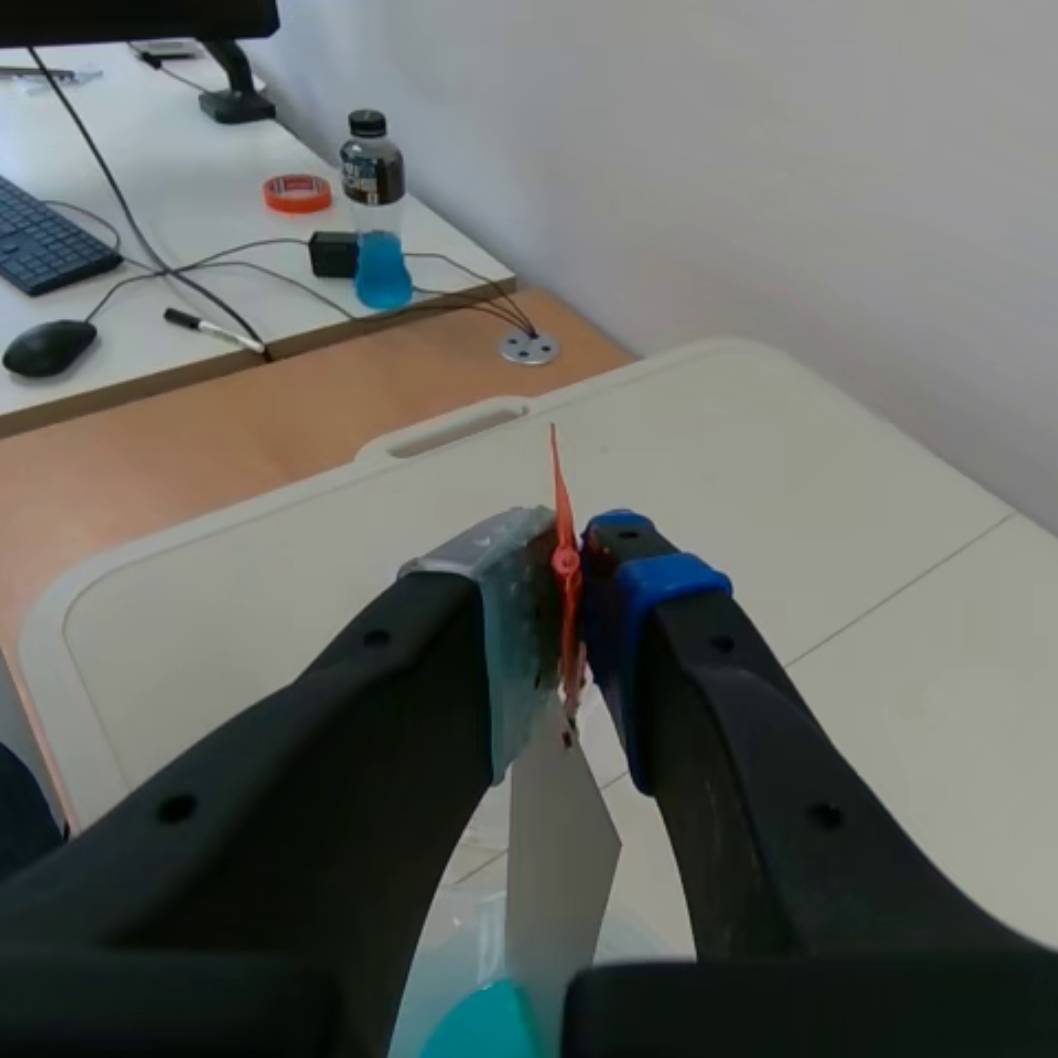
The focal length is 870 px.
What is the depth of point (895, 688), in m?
0.460
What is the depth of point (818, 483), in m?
0.579
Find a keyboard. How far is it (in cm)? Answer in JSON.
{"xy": [31, 243], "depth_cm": 106.3}
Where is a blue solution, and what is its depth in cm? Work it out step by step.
Pixel: (384, 281)
Endpoints: (383, 232), (383, 309)
Apparent span = 309 - 232 = 77 px
Physical span ≈ 9.3 cm
Distance from the camera = focal length × physical span / apparent span = 870 × 9.3 / 77 = 105.1 cm
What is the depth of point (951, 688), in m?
0.464
